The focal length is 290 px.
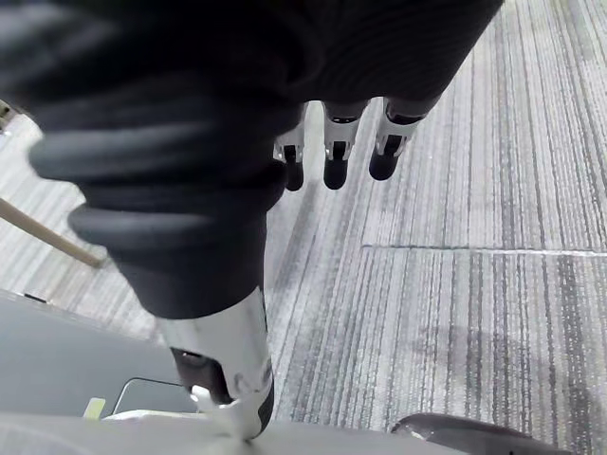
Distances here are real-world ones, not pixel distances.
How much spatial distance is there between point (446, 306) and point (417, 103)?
24.7 centimetres

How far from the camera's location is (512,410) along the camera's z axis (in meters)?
0.228

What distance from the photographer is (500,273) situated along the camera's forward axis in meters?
0.279

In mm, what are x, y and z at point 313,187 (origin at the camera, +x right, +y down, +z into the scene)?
(27, -83, 458)

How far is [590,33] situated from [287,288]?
0.520 metres

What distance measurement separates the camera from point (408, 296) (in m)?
0.307

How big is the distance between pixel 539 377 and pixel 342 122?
260mm

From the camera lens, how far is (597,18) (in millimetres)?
368

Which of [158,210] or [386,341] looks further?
[386,341]

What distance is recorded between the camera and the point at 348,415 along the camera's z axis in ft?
0.911

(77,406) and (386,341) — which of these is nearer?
(77,406)

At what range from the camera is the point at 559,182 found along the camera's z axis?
297 mm

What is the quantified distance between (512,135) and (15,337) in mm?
506

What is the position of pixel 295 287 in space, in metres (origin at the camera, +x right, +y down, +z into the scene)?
(-0.001, 0.064, 0.377)

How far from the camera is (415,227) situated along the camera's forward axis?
0.342 m

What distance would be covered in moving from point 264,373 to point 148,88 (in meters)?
0.068

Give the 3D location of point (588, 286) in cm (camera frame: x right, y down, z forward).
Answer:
(25.1, 4.1, 24.5)

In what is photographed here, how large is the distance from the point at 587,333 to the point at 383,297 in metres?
0.165

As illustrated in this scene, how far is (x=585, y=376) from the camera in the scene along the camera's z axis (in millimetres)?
219

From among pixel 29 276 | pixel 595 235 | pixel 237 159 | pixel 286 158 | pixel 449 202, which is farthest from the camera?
pixel 29 276

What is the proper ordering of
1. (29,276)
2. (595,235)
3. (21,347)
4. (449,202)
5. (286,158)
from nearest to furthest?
(286,158) < (21,347) < (595,235) < (449,202) < (29,276)

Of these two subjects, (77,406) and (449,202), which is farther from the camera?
(449,202)

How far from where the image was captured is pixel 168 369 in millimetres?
280
